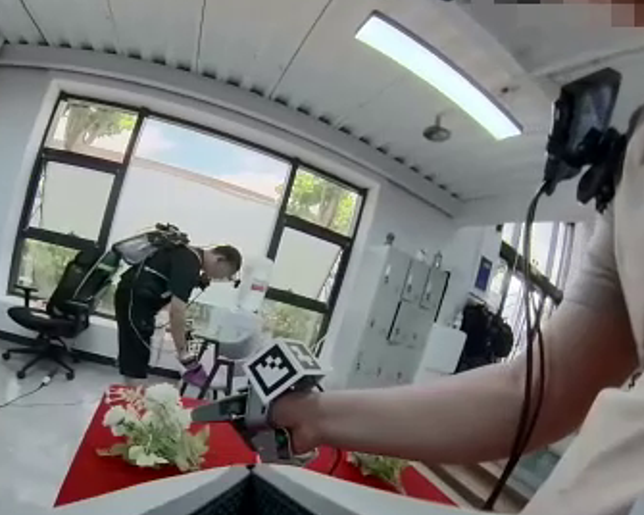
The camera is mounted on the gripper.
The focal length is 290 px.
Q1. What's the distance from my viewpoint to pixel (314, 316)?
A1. 3.51 m.

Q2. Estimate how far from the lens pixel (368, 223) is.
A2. 3.47 m.

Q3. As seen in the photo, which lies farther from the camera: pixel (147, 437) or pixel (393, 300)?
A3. Pixel (393, 300).

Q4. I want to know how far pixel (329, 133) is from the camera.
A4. 3.09 m.

